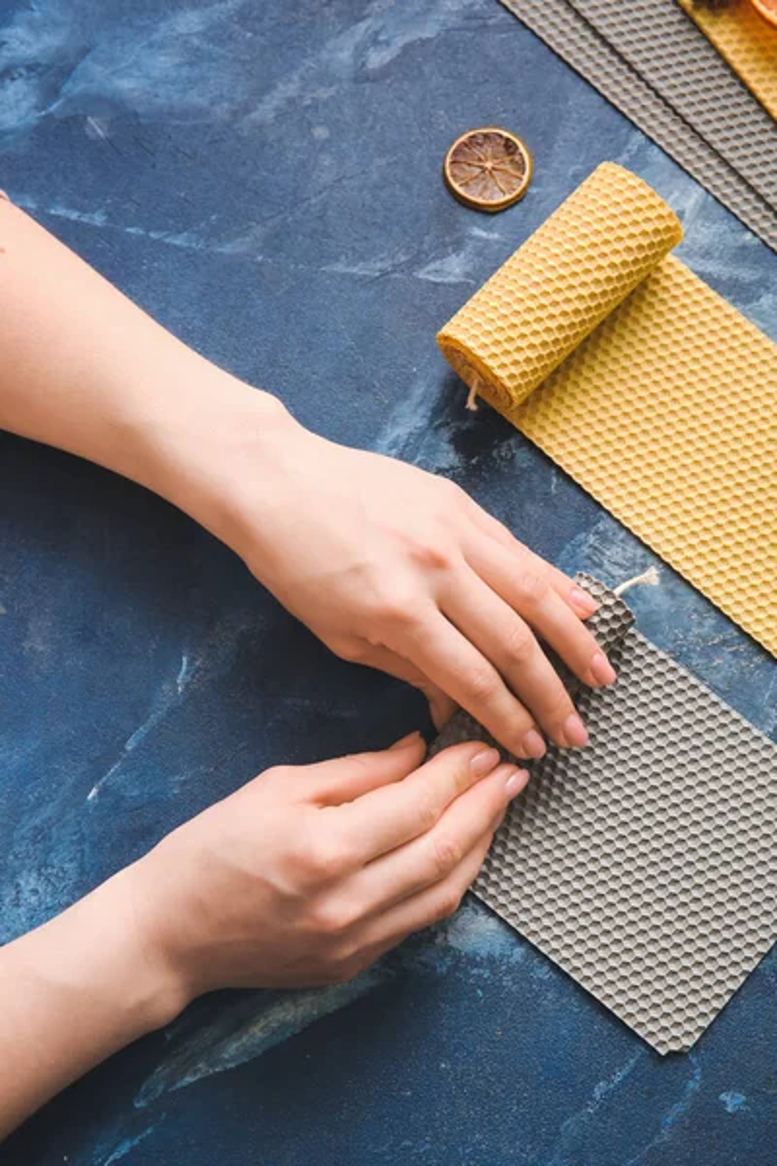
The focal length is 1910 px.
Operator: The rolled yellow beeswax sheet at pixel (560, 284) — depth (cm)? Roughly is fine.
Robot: about 71 centimeters
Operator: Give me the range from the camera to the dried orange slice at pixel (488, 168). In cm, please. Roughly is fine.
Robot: about 76 centimeters
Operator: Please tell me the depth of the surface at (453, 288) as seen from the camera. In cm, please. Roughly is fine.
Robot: about 75 centimeters
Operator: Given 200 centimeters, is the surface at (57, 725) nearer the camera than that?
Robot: yes
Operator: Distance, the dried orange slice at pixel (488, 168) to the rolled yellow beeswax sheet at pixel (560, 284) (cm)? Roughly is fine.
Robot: about 8 centimeters
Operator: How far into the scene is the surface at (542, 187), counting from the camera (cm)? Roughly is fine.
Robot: about 76 centimeters
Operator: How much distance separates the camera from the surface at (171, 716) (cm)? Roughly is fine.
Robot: about 72 centimeters
